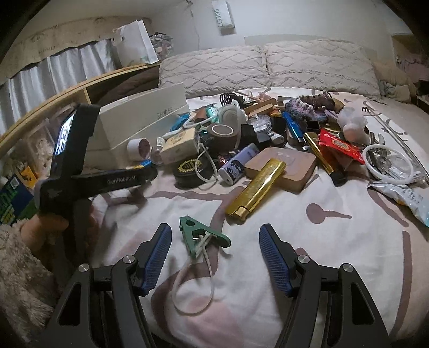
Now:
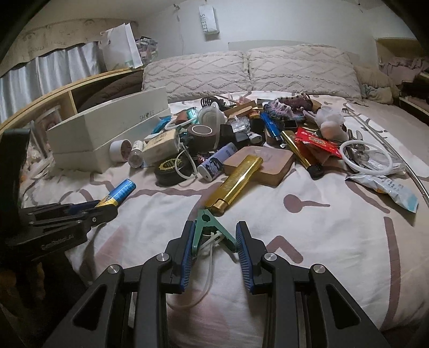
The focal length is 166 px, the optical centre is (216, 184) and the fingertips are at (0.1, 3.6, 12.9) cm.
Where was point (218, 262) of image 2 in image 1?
[237, 272]
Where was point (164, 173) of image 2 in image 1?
[183, 175]
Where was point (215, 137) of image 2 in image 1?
[236, 138]
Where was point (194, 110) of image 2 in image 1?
[213, 108]
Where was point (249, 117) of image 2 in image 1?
[270, 116]
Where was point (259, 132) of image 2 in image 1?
[281, 132]
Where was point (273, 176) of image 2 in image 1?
[296, 182]
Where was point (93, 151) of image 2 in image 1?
[110, 149]
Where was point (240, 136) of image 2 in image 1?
[262, 136]
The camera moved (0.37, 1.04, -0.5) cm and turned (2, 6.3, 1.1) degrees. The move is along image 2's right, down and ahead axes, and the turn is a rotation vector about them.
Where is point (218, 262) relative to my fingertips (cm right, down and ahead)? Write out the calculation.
Match in image 1: (237, 272)
Lens distortion: too large to triangulate
Depth by eye ≈ 10.5 cm
Right of the camera ≈ 0.2 cm
Down from the camera ≈ 5.4 cm
Offset = (right, down, depth) - fingertips = (0.2, 5.4, 10.5) - (0.1, 3.6, 12.9) = (0.1, 1.8, -2.4) cm
Between the fingers? maybe
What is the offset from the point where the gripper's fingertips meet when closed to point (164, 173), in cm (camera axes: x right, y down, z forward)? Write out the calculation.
Match in image 1: (183, 175)
Lens distortion: small
Corrected for the turn = (183, 175) rotated by (-2, -6.3, -1.1) degrees = (163, 181)
Disparity in y = 181 - 173 = 8 px, too small to triangulate
Depth by eye ≈ 19.2 cm
Right of the camera ≈ -6.2 cm
Down from the camera ≈ -1.3 cm
Offset = (right, down, depth) - fingertips = (-6.2, -1.3, 19.2) - (0.1, 3.6, 12.9) = (-6.3, -4.9, 6.3) cm
Between the fingers? no
